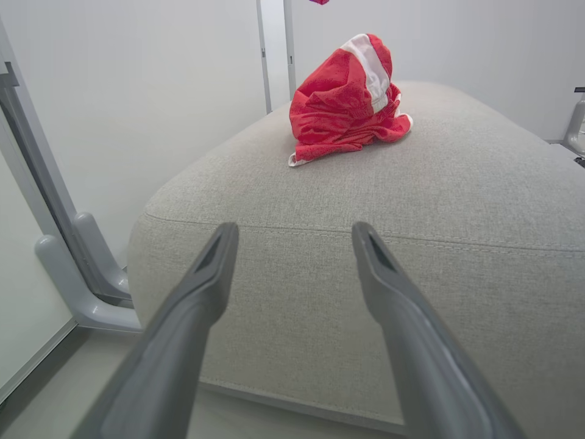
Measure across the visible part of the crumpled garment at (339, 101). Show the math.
True size ≈ 12.0 cm
Endpoints: (328, 57), (352, 151)
Size in the image = √((352 − 328)² + (151 − 57)²) = 97 px
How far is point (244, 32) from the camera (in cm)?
116.7
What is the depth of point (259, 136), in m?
0.47
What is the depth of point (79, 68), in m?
0.52
